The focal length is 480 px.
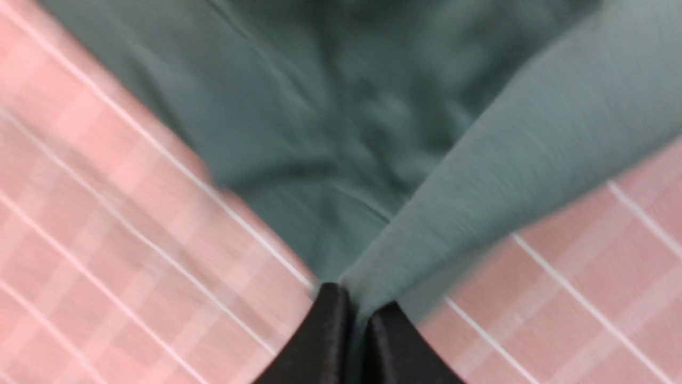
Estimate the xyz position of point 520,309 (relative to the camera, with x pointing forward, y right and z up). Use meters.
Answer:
(0.247, 0.090, -0.057)

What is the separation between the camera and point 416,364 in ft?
0.261

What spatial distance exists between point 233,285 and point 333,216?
73mm

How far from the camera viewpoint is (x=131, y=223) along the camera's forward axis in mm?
278

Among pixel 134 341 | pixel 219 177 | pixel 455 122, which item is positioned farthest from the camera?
pixel 134 341

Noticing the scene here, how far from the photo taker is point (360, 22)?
9.17 inches

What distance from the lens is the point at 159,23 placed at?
0.250 m

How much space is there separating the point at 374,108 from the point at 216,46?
0.087 m

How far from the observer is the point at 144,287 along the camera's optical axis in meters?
0.285

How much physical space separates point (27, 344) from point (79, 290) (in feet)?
0.187

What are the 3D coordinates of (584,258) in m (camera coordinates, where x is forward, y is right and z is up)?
(0.237, 0.118, -0.030)

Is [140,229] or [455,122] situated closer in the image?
[455,122]

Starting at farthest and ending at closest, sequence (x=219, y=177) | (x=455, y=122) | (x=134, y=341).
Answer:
(x=134, y=341) > (x=219, y=177) > (x=455, y=122)

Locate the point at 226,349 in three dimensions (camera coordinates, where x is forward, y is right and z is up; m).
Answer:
(0.283, -0.069, -0.089)

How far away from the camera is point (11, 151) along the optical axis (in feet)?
0.929

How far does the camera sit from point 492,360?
25.5 centimetres

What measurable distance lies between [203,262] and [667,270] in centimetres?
23.9

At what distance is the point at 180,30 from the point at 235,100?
0.147 feet

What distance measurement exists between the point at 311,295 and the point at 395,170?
0.084m

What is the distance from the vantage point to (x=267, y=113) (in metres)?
0.249

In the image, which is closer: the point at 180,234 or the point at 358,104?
the point at 358,104

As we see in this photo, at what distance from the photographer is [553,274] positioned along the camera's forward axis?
0.791ft
